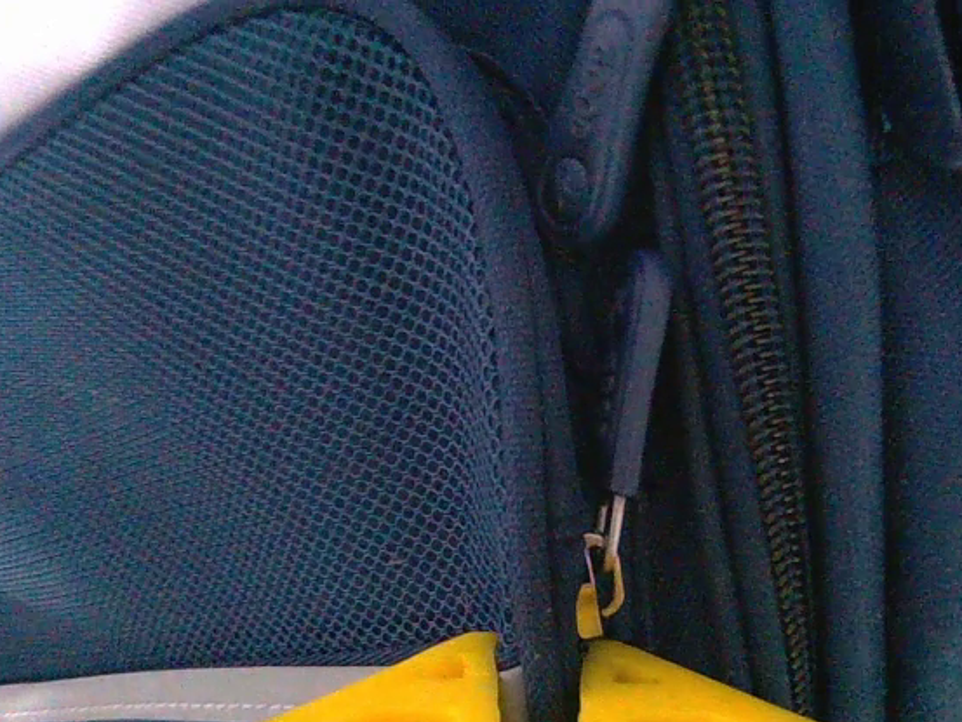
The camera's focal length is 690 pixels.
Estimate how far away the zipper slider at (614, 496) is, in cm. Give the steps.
Real size ≈ 4.5 cm
Edge pixels: (593, 637), (652, 252)
Apparent size = sqrt((652 - 593)^2 + (637 - 252)^2) = 389 px
Depth = focal length * real size / apparent size = 690 * 4.5 / 389 = 8.0 cm
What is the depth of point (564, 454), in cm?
7.7
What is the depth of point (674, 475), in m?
0.085
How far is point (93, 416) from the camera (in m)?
0.116
